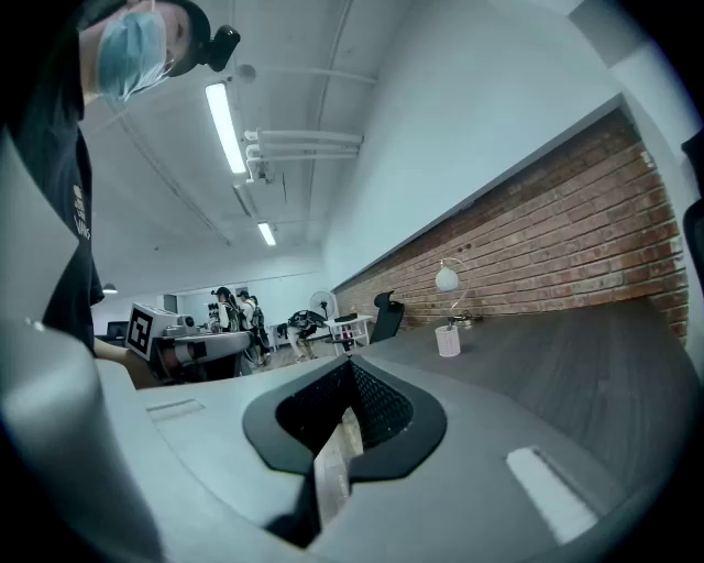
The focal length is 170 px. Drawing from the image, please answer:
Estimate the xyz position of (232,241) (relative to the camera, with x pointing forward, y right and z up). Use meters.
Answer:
(4.277, -3.607, 1.032)

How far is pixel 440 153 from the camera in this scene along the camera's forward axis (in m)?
0.802

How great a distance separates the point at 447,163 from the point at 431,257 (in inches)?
27.06

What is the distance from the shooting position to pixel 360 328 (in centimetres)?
238.1

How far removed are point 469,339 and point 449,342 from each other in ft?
0.586

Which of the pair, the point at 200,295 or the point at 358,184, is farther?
the point at 200,295

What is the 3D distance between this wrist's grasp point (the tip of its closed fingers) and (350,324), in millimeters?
2618

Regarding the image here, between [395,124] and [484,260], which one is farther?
[395,124]

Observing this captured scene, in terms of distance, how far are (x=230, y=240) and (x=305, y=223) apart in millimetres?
2432

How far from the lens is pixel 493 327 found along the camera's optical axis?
0.641 m

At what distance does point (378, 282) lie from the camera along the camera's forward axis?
216.7 centimetres

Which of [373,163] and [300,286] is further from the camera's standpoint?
[300,286]

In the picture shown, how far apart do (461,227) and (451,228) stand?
0.079 meters

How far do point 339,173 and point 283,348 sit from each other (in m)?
4.501

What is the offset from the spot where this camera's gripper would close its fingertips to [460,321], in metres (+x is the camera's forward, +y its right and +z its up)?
(0.727, 0.616, -0.209)

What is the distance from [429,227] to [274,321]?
469.0cm

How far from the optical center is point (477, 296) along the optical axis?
0.889m

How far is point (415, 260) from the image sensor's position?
1429 mm

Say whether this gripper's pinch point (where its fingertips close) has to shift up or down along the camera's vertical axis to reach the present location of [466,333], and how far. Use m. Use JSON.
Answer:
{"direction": "down", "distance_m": 0.229}

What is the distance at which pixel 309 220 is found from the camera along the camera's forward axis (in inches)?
151.95

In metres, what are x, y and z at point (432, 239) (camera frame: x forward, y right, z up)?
(1.188, 0.610, 0.282)

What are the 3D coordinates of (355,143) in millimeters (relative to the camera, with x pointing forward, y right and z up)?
(1671, 30, 1578)

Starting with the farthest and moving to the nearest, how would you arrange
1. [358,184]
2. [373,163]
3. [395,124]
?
[358,184]
[373,163]
[395,124]

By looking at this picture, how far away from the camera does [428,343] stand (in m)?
0.729

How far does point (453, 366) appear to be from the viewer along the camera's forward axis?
45.6cm

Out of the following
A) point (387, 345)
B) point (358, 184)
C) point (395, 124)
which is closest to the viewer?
point (387, 345)

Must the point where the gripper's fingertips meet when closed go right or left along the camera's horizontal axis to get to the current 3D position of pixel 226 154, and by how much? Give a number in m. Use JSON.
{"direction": "left", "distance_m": 1.401}
